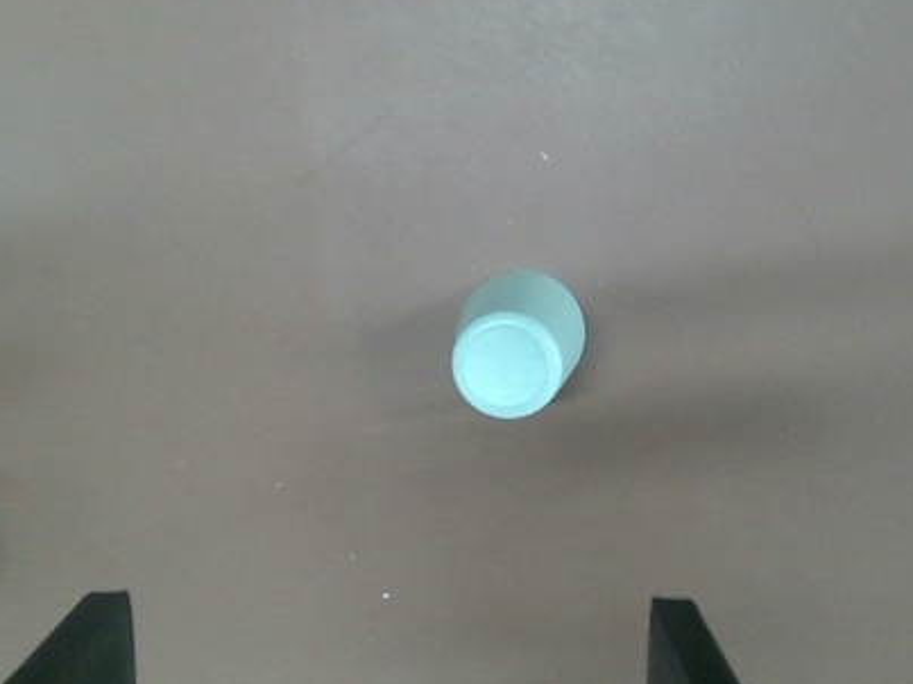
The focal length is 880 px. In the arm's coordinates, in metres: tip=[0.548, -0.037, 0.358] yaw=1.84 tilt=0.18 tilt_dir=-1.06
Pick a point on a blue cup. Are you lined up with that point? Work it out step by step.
Blue cup: at (522, 329)
Where the gripper would land: (528, 332)
Offset right in the image: about -0.003 m
Offset up in the image: about 0.001 m
Image right, in the arm's axes = (cos(yaw), sin(yaw)) = (cos(1.84), sin(1.84)) = (-0.266, 0.964)
Image up, in the arm's axes = (-sin(yaw), cos(yaw)) = (-0.964, -0.266)
Move = offset right * image right + offset up * image up = -0.003 * (-0.266, 0.964) + 0.001 * (-0.964, -0.266) = (0.000, -0.003) m
Target = tip + move = (0.548, -0.037) + (0.000, -0.003) = (0.548, -0.040) m
Length of the move = sqrt(0.000^2 + (-0.003)^2) = 0.003 m
Lined up (within 0.02 m)? 0.003 < 0.02, so yes
